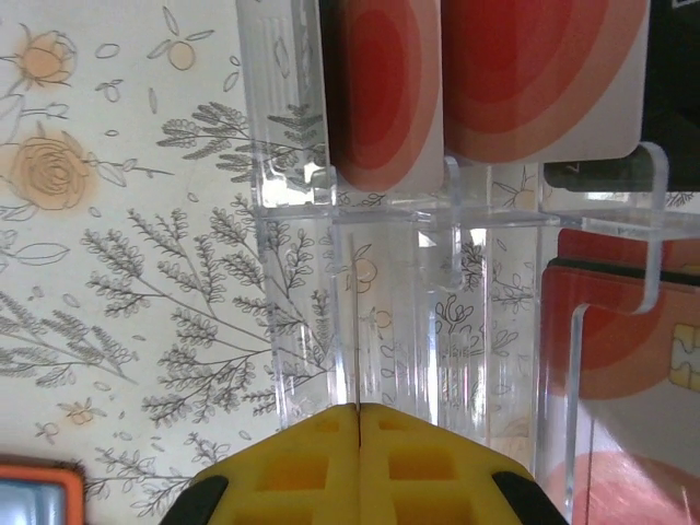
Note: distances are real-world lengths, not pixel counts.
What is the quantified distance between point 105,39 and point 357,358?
14.6 cm

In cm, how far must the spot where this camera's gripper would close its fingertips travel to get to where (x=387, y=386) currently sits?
7.8

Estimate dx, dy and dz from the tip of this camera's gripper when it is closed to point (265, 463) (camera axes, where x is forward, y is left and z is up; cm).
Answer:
(-2.5, 1.5, 0.3)

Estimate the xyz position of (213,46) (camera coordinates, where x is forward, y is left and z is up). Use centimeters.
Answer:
(14.6, 4.8, 7.5)

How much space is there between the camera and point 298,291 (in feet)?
0.538

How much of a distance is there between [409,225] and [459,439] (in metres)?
0.087

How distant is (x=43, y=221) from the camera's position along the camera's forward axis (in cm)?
15.9

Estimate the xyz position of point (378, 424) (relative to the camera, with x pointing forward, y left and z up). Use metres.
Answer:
(0.079, -0.005, -0.030)

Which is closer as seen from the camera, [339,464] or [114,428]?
[339,464]

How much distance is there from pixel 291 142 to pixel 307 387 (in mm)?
95

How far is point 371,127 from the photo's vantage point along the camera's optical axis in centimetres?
9.5

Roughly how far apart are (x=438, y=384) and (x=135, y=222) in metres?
0.132

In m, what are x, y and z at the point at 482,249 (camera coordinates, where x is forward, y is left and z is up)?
(0.160, -0.049, 0.005)

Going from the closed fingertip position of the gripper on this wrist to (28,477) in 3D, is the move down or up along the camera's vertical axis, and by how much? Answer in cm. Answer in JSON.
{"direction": "down", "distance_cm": 5.4}

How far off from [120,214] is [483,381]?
0.154 metres

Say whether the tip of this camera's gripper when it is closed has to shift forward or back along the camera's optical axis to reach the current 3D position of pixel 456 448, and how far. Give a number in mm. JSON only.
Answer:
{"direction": "back", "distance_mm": 24}

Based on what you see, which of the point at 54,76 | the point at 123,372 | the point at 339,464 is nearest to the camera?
the point at 339,464

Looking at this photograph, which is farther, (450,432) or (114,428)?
(114,428)

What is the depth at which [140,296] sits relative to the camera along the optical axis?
16.5 centimetres

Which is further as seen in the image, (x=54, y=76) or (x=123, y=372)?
(x=123, y=372)

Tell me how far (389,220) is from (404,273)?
0.021m

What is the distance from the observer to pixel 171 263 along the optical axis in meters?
0.162

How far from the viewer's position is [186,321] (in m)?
0.167

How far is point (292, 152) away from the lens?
0.503ft

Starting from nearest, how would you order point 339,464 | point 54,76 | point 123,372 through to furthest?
1. point 339,464
2. point 54,76
3. point 123,372

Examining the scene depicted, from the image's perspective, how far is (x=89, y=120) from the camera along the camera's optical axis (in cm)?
15.1

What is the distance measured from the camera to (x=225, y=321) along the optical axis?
0.546 feet
